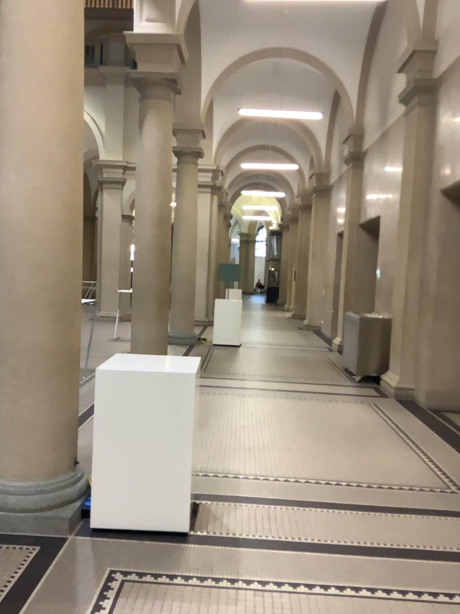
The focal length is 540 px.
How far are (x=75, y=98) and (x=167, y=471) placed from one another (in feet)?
7.66

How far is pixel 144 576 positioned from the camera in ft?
9.18

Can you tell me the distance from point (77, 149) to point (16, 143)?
1.20 feet

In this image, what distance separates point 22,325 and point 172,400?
1.01 meters

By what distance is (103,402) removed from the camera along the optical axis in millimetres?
3256

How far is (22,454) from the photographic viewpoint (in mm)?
3312

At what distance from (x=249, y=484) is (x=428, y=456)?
1.79 metres

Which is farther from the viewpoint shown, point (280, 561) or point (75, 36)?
point (75, 36)

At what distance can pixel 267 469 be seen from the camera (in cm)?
441

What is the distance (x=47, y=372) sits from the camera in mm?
3298

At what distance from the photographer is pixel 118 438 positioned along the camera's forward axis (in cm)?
325

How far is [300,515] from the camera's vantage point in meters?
3.61

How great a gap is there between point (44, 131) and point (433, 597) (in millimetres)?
3327

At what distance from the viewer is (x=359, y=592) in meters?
2.79

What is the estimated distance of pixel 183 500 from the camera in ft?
10.6

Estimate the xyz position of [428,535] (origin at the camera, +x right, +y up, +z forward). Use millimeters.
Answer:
(1230, -1417, 3384)

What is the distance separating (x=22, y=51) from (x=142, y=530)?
2.91 meters

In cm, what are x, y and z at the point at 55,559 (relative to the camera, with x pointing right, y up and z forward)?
(-94, -136, 293)

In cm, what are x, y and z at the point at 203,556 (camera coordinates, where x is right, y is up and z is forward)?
(-15, -139, 303)
